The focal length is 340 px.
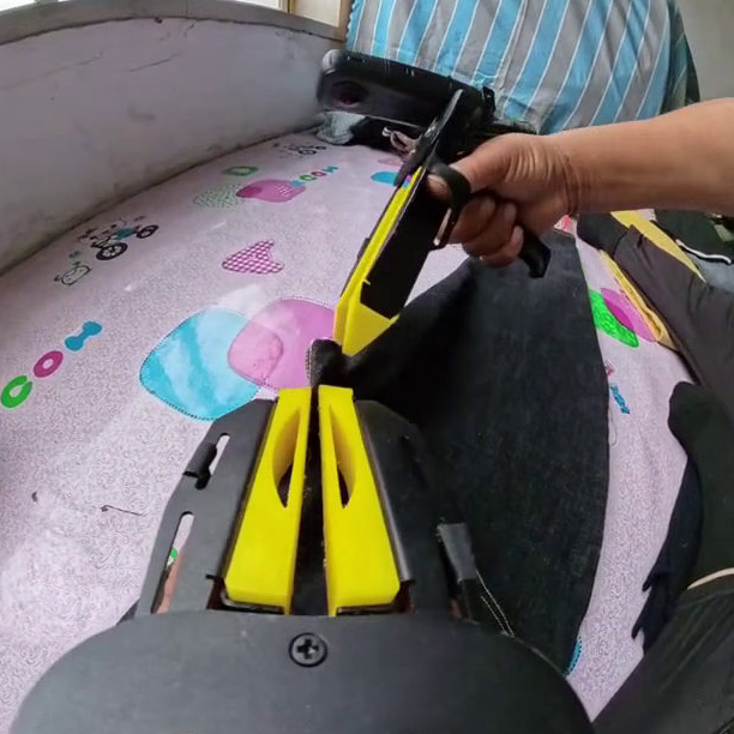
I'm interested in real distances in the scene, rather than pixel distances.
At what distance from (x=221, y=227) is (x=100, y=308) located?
0.795 ft

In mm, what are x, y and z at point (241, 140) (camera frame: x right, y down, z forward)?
(-340, -688, 837)

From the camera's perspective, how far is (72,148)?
1.293 ft

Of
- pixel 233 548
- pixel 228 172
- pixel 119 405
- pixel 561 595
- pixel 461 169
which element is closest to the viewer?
pixel 233 548

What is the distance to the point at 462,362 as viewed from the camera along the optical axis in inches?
13.51

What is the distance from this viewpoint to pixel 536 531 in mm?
231

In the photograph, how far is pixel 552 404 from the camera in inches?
12.87

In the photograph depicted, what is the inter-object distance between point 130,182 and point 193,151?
0.213 metres

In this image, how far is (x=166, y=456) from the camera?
0.753 feet

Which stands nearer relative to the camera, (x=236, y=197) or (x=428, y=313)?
(x=428, y=313)

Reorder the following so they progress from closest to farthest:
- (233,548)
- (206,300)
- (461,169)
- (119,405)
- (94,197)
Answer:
(233,548)
(461,169)
(119,405)
(206,300)
(94,197)

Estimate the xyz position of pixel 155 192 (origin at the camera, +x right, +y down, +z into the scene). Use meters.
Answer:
(-0.444, -0.400, 0.590)

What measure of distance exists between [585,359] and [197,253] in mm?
541

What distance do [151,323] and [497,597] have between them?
41.6 cm

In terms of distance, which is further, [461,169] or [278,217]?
[278,217]

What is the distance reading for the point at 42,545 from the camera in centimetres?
15.1

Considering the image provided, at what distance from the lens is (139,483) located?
0.209m

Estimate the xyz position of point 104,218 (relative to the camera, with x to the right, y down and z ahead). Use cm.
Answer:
(-49.7, -31.0, 49.5)

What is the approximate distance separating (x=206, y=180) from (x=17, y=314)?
0.510 meters

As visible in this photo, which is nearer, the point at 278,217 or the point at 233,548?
the point at 233,548

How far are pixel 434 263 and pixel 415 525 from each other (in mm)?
474

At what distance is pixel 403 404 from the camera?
292mm

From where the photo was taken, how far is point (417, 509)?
0.079 metres
